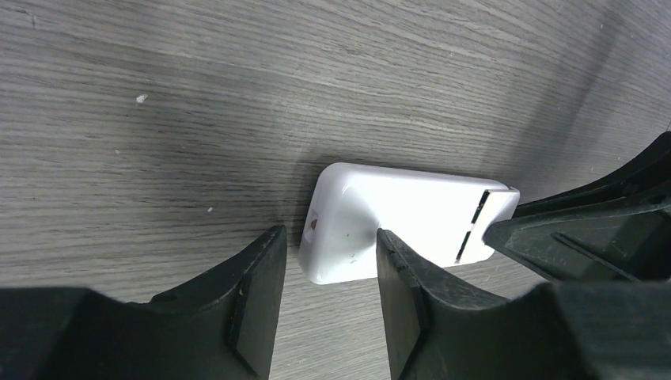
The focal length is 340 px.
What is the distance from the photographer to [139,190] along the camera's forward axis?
0.116 metres

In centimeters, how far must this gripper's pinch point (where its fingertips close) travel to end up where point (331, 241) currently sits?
0.5

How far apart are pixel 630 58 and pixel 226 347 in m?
0.324

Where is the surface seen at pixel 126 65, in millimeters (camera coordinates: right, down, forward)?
(-62, -37, 101)

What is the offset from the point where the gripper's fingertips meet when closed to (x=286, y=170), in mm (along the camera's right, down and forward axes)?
(-17, -27, -8)

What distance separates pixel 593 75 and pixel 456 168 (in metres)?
0.130

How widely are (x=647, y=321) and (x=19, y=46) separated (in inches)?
5.30

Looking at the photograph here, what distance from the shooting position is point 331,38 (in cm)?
12.9

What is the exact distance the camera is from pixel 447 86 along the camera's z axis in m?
0.168

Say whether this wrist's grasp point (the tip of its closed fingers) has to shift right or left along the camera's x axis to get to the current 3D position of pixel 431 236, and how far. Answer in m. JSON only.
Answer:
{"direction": "right", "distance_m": 0.054}

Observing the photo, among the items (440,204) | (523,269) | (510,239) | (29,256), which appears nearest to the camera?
(29,256)

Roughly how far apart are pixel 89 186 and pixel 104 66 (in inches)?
1.49

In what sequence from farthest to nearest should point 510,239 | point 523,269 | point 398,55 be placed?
point 523,269
point 510,239
point 398,55

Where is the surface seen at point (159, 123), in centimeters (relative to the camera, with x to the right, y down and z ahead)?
(-5.8, -2.2, 11.1)

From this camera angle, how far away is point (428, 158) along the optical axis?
0.181 m

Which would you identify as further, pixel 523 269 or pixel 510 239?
pixel 523 269

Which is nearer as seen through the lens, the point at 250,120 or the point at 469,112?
the point at 250,120

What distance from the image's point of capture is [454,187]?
6.87 inches

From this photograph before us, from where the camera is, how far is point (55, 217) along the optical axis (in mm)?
107

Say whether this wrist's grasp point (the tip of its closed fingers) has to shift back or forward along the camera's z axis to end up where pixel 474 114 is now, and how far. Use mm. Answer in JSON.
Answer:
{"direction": "forward", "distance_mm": 37}

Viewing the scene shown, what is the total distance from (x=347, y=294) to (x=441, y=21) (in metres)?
0.146

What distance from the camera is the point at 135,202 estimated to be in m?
0.117

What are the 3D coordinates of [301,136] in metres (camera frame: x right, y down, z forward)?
(-0.014, -0.022, 0.139)

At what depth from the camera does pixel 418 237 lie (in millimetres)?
175

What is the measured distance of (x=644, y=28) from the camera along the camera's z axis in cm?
24.0

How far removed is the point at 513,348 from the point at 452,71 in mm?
151

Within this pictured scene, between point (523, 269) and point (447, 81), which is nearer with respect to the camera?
point (447, 81)
